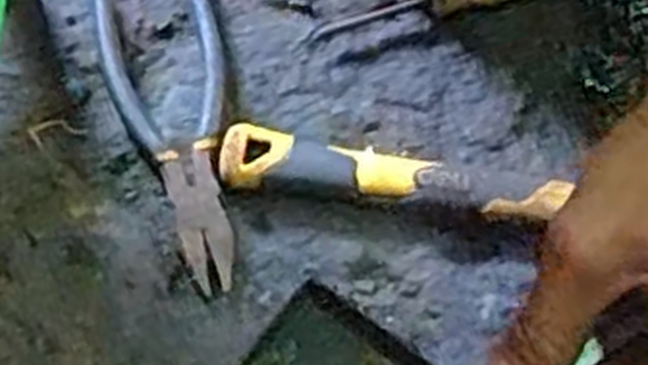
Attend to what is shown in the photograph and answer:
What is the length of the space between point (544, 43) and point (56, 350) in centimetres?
32.0

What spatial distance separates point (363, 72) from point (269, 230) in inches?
4.24

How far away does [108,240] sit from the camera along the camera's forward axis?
573mm

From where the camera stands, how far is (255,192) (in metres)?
0.592

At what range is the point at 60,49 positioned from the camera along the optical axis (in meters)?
0.615

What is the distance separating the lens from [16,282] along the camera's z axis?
1.850 feet

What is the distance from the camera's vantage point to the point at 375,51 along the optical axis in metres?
0.624

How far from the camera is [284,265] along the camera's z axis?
580mm

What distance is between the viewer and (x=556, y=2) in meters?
0.639

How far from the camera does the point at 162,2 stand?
63.0 cm

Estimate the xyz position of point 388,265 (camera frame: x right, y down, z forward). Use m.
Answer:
(0.034, 0.044, 0.584)

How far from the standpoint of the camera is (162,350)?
1.818 feet

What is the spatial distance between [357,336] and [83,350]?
0.670 ft

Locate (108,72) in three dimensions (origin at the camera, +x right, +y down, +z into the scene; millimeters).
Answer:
(-119, -61, 598)

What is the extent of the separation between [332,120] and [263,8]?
3.13 inches

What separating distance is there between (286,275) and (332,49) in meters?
0.134

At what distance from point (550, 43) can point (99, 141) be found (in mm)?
264

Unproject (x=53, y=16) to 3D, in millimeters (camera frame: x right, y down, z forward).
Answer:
(-157, -96, 619)
